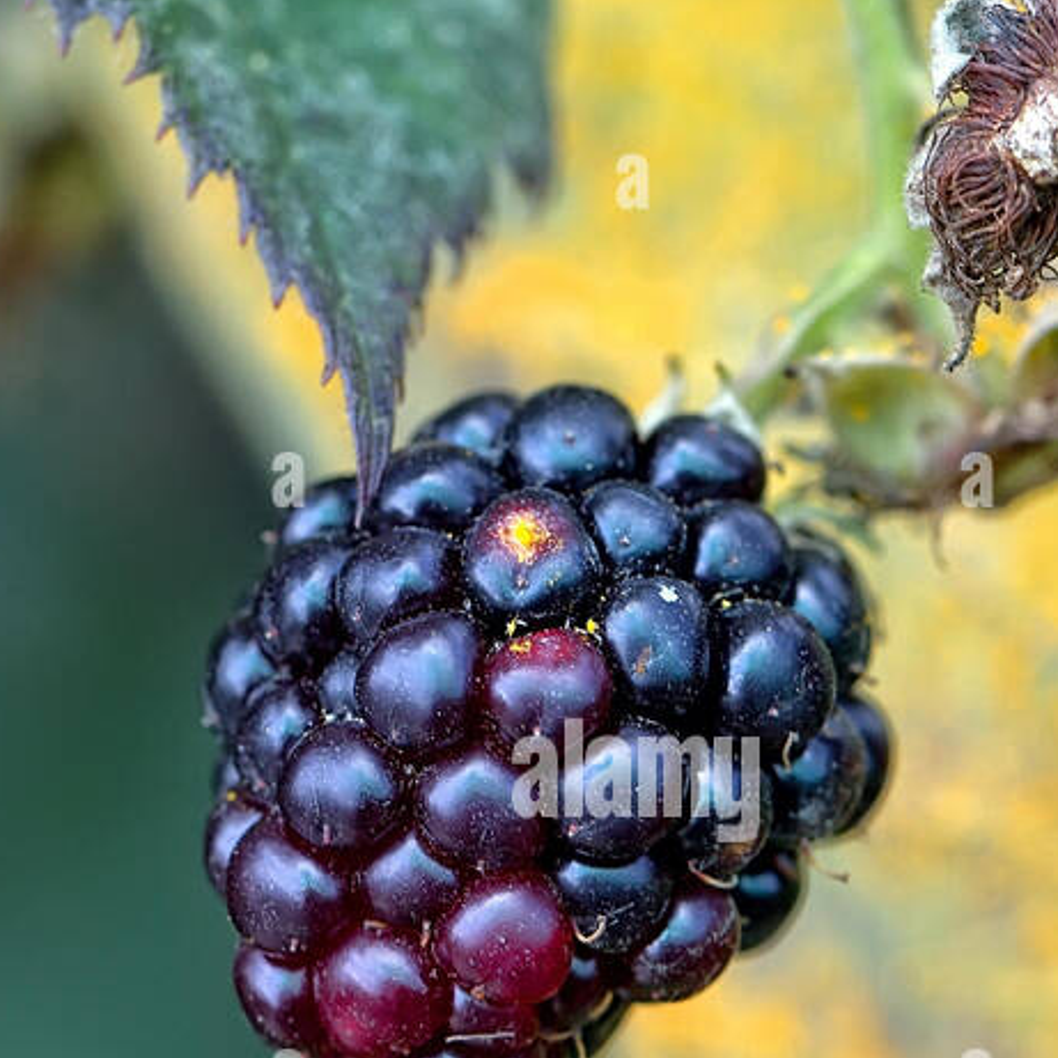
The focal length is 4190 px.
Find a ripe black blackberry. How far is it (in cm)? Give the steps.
Pixel: (526, 751)
Edge pixels: (306, 1049), (747, 439)
Apparent size = sqrt((747 - 306)^2 + (1049 - 439)^2) = 753 px
Actual size ≈ 2.1 cm
Distance from the camera = focal length * actual size / apparent size = 4190 * 2.1 / 753 = 11.7 cm
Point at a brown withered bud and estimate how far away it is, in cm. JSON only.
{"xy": [1033, 127], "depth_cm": 11.2}
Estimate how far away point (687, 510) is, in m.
0.122
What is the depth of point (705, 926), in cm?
12.0
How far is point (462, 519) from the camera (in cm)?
12.2
